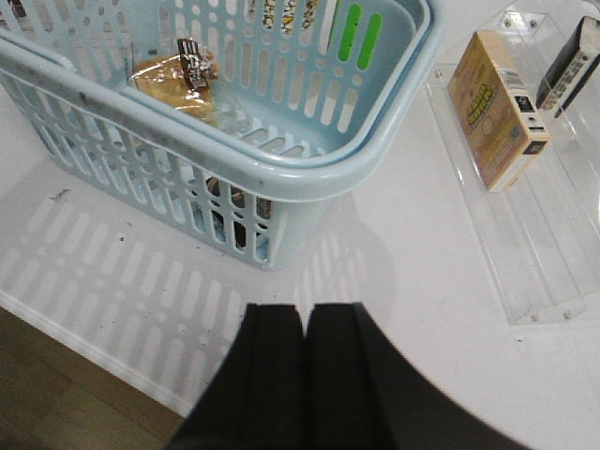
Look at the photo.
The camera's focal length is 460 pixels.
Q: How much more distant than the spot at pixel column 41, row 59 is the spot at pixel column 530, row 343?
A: approximately 146 mm
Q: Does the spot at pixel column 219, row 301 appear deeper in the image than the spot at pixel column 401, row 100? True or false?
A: true
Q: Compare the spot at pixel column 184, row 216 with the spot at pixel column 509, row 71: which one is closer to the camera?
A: the spot at pixel column 184, row 216
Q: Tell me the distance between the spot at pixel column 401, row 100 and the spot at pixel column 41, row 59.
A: approximately 205 mm
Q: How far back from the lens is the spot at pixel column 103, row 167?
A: approximately 376 mm
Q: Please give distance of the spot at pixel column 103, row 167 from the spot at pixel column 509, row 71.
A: approximately 389 mm
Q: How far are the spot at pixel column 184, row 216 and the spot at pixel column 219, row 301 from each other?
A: approximately 79 mm
